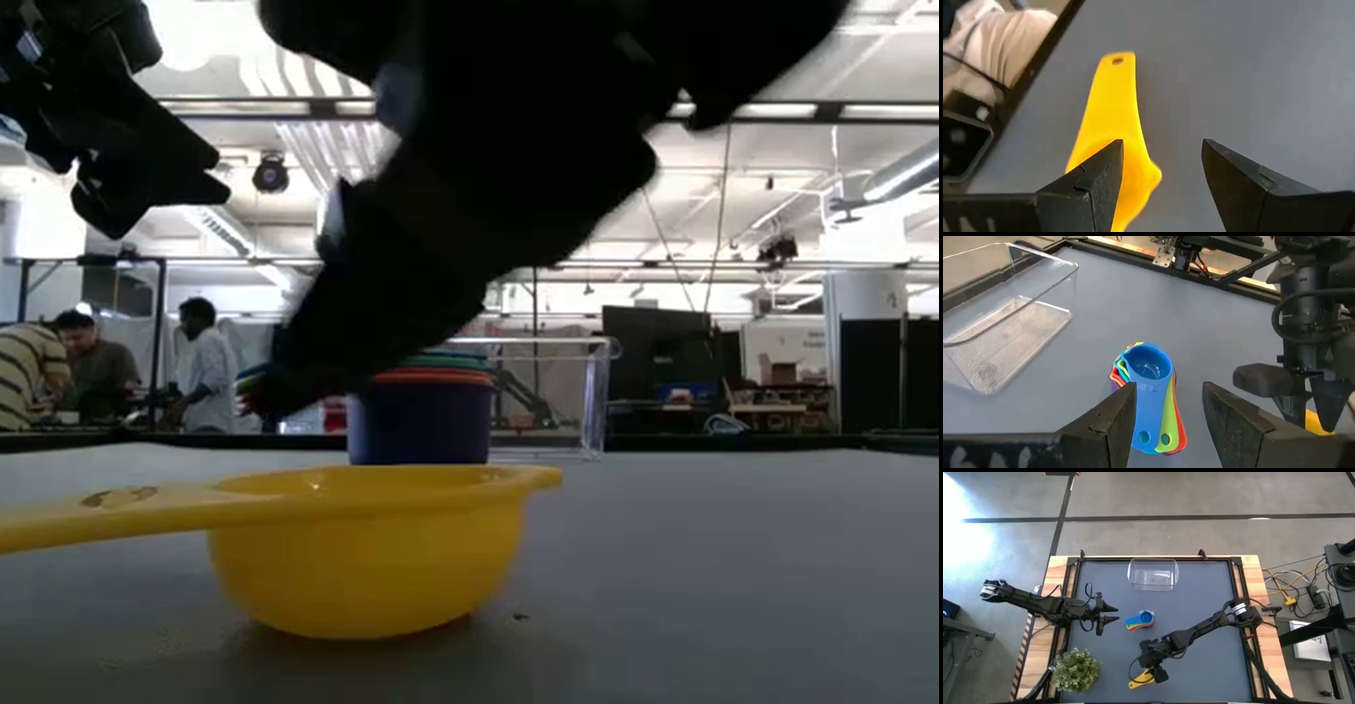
Say how the jaws should travel, in their own frame, to arrive at the yellow cup at <1112, 132>.
A. left 28 mm, then up 10 mm, then forward 1 mm B. right 28 mm, then up 10 mm, then forward 1 mm
Answer: A. left 28 mm, then up 10 mm, then forward 1 mm
